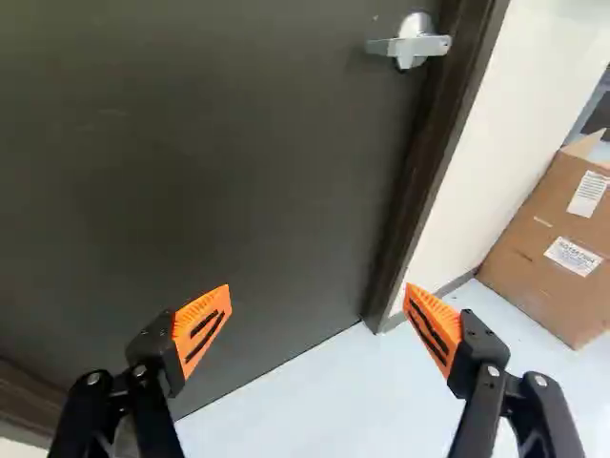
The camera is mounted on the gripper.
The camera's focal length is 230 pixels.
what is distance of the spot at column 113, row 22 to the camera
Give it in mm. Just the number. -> 222
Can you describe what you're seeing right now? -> My two orange-tipped gripper fingers are spread in front of a dark door with a silver handle, with a white wall, a pale floor and a brown box with white labels to the right.
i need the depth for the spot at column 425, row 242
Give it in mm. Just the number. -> 759
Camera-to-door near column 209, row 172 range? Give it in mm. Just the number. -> 356
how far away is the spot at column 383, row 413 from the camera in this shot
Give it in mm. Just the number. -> 791
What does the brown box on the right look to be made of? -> Cardboard
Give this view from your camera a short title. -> Gripper facing a dark door
